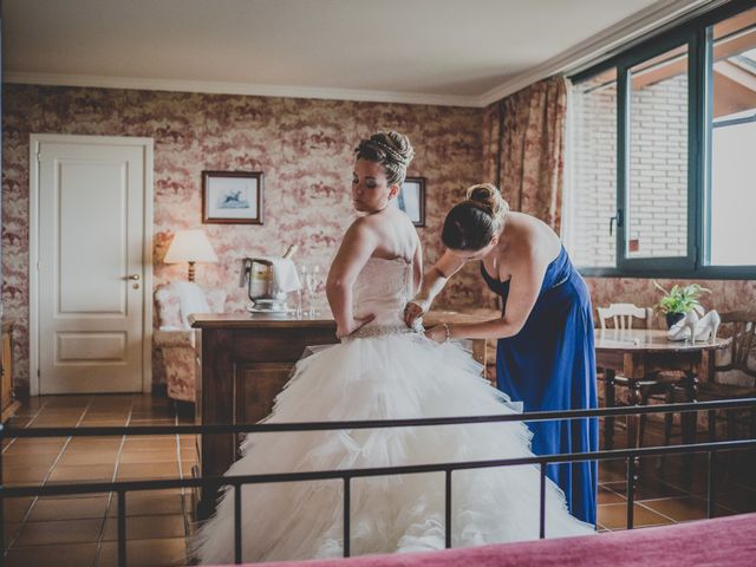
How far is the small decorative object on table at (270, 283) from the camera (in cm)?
332.2
